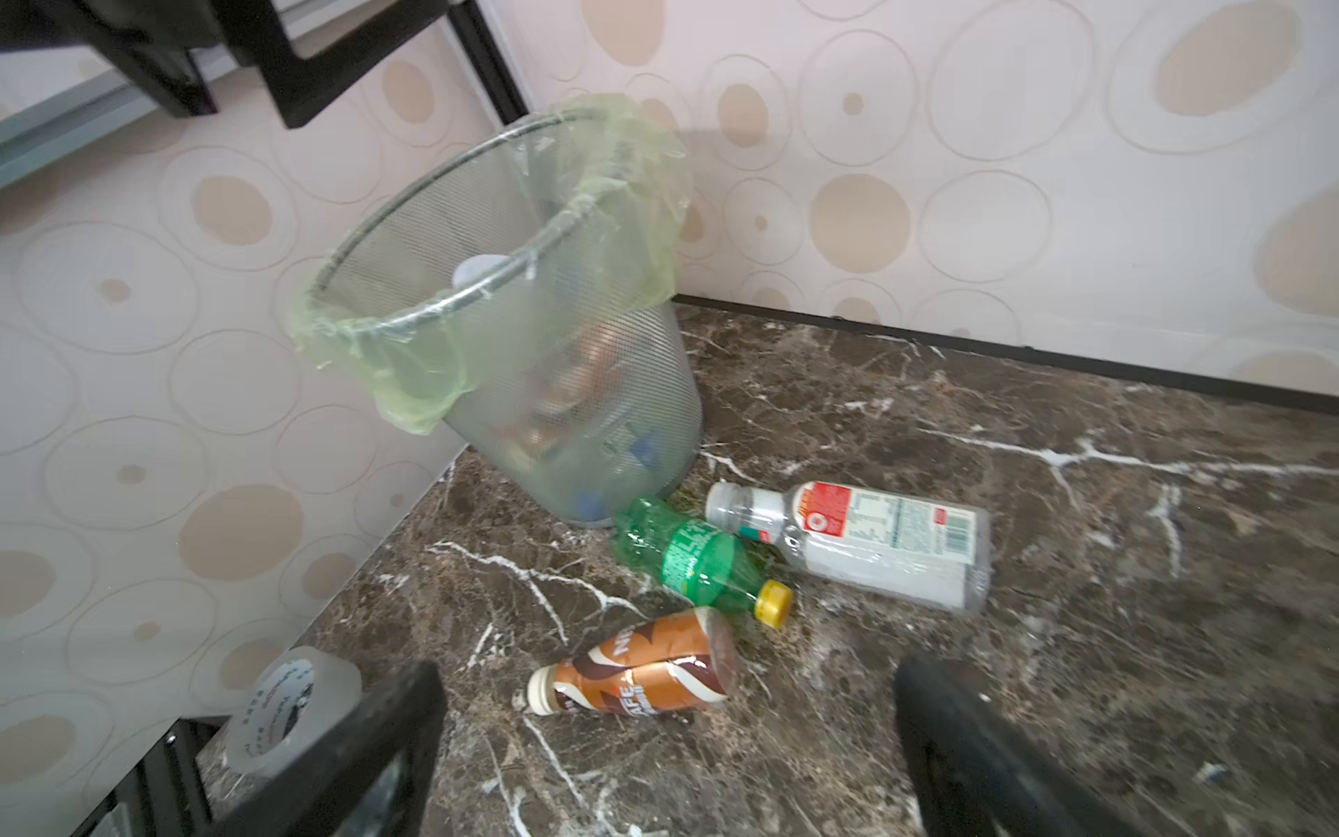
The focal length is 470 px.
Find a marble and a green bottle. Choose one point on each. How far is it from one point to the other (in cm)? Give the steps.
Marble: at (1088, 580), depth ≈ 32.3 cm
Green bottle: at (688, 559), depth ≈ 36.3 cm
Difference across the image ≈ 27.4 cm
Depth difference = 36.3 - 32.3 = 4.0 cm
Distance = √(difference across the image² + depth difference²) = √(27.4² + 4.0²) = 27.7 cm
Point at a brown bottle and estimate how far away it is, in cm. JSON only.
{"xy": [637, 673], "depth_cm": 32.6}
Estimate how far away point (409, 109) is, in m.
0.552
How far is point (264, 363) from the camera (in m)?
0.500
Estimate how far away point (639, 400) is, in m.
0.410
